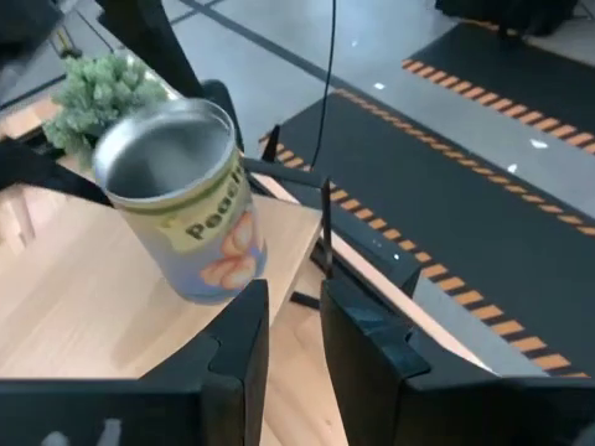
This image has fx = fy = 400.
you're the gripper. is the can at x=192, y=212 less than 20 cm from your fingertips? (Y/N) Y
